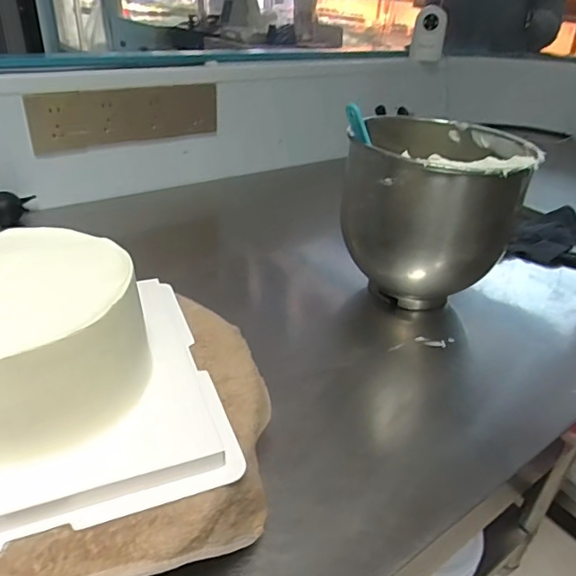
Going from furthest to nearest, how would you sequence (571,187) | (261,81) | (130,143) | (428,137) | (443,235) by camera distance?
(571,187) > (261,81) > (130,143) > (428,137) > (443,235)

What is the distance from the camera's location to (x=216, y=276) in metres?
1.154

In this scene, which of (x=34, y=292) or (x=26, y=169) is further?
(x=26, y=169)

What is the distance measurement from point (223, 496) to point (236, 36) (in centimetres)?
240.1

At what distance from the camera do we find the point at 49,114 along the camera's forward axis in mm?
808

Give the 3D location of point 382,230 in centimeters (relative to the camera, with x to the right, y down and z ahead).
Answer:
(11.1, -6.8, 59.0)

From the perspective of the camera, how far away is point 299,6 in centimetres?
242.3

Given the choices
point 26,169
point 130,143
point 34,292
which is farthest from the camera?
point 130,143

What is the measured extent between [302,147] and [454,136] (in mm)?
477

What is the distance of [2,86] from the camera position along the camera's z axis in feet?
2.498

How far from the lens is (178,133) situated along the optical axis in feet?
3.183

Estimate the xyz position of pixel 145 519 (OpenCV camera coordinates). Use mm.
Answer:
(-80, 130, 280)

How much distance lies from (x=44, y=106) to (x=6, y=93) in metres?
0.054

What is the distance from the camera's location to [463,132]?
2.307 ft

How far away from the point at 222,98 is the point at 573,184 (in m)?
1.145

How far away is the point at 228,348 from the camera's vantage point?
0.414 meters

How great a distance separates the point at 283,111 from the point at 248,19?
1883 mm

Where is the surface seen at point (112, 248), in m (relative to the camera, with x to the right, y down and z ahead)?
(-0.122, -0.027, 0.349)

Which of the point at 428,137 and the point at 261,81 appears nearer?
the point at 428,137

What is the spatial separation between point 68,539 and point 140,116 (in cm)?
78.8

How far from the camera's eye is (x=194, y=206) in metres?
1.075

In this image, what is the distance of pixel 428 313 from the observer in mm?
691

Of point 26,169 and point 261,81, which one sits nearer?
point 26,169
